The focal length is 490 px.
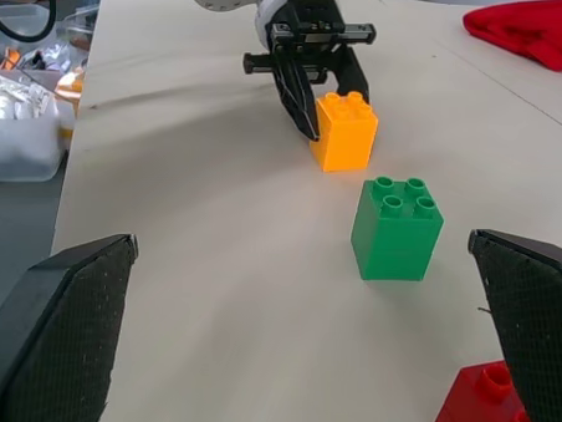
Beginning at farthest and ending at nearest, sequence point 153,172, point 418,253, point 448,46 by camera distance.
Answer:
point 448,46, point 153,172, point 418,253

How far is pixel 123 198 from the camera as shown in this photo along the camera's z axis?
0.302 meters

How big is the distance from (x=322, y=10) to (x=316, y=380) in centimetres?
26.4

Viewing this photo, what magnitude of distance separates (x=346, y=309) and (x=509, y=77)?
43.8 cm

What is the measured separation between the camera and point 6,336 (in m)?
0.062

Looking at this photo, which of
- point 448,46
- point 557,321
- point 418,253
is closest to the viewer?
point 557,321

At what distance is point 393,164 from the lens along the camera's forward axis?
0.351m

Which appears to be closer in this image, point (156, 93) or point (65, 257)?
point (65, 257)

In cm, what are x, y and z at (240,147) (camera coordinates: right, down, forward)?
(-3.0, -4.8, 36.8)

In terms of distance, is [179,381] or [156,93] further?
[156,93]

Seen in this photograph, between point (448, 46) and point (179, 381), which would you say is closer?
point (179, 381)

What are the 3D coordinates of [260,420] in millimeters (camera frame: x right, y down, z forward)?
(-8, 79, 185)

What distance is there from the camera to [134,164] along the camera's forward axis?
0.337m

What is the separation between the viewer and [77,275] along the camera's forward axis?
0.075 metres

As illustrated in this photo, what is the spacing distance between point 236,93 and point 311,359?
29.3 centimetres

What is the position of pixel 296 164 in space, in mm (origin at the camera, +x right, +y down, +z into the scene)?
(11, -33, 348)

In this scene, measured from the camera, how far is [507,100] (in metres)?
0.487

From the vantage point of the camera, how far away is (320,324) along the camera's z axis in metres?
0.226

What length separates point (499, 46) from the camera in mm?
640

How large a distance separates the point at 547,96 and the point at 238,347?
45.3cm

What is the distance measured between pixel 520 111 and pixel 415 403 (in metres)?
0.366

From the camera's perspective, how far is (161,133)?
38.0 centimetres

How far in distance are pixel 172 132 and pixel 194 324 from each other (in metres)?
0.202
